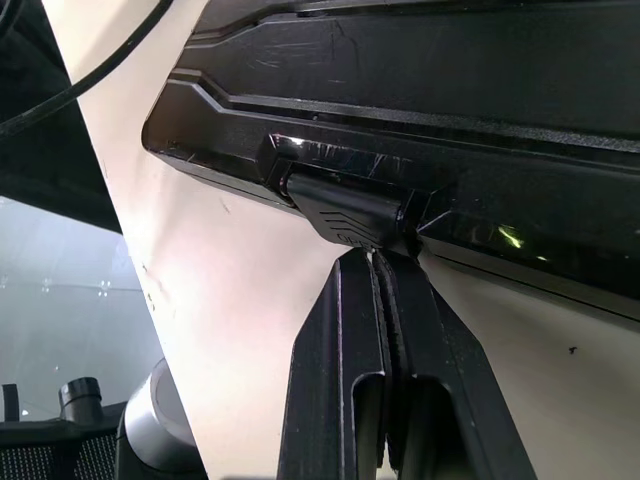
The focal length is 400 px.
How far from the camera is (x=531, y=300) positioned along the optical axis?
0.288ft

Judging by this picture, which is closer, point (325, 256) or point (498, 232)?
point (498, 232)

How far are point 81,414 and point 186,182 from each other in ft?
1.16

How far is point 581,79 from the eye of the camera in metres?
0.07

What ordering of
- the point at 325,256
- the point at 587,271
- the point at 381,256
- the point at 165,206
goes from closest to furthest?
the point at 587,271, the point at 381,256, the point at 325,256, the point at 165,206

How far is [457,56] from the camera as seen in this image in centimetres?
8.3

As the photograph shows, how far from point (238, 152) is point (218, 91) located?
0.091ft

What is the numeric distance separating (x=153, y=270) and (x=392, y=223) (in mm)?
130

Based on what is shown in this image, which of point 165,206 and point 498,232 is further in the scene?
point 165,206

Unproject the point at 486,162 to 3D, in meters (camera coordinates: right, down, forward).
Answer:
(0.031, -0.014, 0.071)

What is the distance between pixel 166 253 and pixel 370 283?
4.78 inches

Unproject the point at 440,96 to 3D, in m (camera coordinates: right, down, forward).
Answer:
(0.025, -0.029, 0.081)

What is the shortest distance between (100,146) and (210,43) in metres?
0.13

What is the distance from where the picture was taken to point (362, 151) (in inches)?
3.38

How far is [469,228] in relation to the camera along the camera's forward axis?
6.9cm

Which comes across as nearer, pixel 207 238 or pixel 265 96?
pixel 265 96

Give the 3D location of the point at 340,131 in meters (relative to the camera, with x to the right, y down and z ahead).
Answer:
(0.006, -0.025, 0.091)

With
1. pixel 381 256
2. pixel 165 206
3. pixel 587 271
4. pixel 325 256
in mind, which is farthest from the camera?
pixel 165 206

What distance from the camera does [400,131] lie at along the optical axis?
83 mm

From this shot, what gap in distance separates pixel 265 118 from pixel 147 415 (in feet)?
0.78

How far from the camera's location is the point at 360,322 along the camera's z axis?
0.07 metres

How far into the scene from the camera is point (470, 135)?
0.244 ft

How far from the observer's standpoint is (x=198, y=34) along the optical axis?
13.9cm
